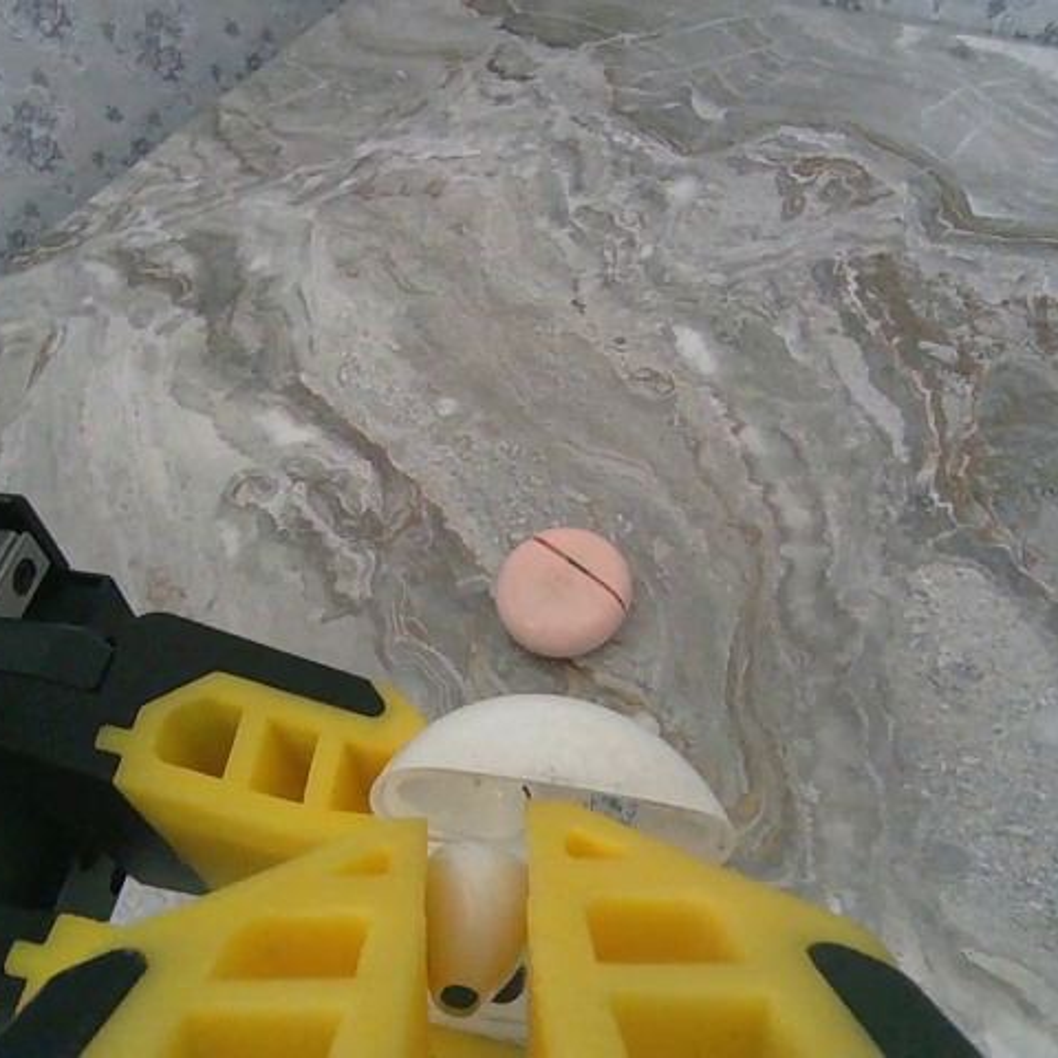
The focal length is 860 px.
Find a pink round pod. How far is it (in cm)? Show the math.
Location: (563, 585)
Edges: (516, 640), (611, 545)
Size in pixels = √((611 − 516)² + (640 − 545)²) = 134 px
Actual size ≈ 4.9 cm
Depth = focal length × actual size ÷ size in pixels = 860 × 4.9 ÷ 134 = 31.4 cm
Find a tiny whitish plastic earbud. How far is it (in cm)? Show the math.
Location: (474, 891)
Edges: (476, 843), (476, 1008)
Size in pixels = 1008 − 843 = 165 px
Actual size ≈ 1.7 cm
Depth = focal length × actual size ÷ size in pixels = 860 × 1.7 ÷ 165 = 8.9 cm
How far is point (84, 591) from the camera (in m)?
0.154
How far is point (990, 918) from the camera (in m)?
0.241
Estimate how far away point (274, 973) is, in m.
0.073
